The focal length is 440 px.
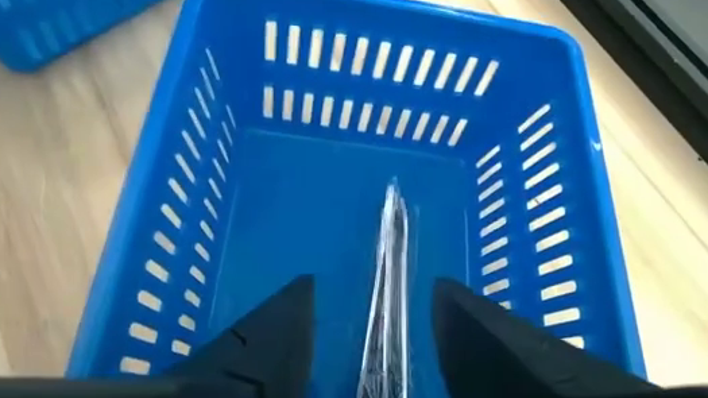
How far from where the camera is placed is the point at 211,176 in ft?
0.439

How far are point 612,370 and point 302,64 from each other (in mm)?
119

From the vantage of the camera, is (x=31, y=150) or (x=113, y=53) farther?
(x=113, y=53)

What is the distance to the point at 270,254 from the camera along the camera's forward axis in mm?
148

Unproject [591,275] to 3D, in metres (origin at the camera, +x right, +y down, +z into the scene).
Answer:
(0.059, 0.019, 0.110)

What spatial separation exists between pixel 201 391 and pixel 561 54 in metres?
0.136

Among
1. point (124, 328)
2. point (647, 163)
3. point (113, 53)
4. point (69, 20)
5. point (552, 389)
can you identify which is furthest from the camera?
point (647, 163)

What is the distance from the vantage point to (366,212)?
0.162 metres

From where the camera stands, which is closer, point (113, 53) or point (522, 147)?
point (522, 147)

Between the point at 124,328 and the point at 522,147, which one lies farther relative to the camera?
the point at 522,147

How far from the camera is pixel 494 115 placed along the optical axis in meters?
0.155

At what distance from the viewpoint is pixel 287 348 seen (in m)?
0.073

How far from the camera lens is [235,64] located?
0.459 ft

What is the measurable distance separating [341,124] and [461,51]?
52mm

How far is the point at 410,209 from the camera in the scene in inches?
6.50

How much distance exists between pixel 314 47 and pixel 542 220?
111 millimetres

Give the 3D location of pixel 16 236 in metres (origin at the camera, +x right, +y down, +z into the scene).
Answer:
(-0.109, 0.012, 0.136)

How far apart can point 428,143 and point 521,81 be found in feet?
0.135

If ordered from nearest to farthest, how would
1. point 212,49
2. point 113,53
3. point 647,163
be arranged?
point 212,49, point 113,53, point 647,163

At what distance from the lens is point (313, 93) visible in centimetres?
15.4

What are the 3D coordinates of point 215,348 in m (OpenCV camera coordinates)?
(-0.022, 0.023, 0.066)

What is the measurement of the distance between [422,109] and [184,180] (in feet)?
0.287

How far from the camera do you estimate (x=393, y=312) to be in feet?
0.468
